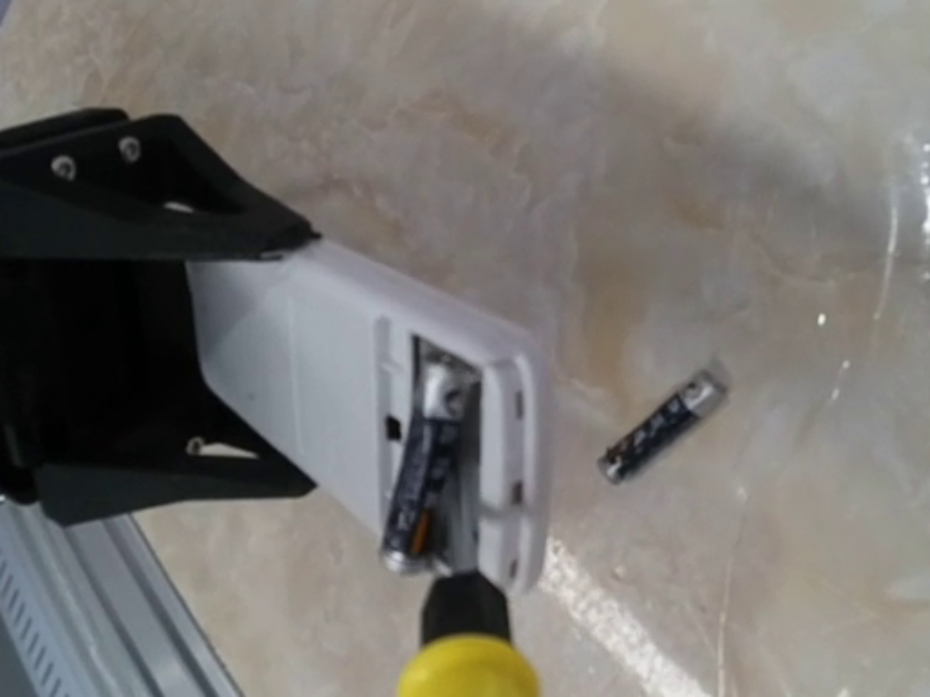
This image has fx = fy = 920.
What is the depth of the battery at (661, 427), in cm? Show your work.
Real span: about 4.4 cm
Edge pixels: (604, 475), (720, 380)
Span in pixels = sqrt((720 - 604)^2 + (475 - 380)^2) = 150 px
Depth = focal length * real span / span in pixels = 920 * 4.4 / 150 = 27.0 cm
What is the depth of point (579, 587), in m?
0.276
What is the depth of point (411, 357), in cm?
16.4
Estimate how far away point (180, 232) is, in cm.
19.0
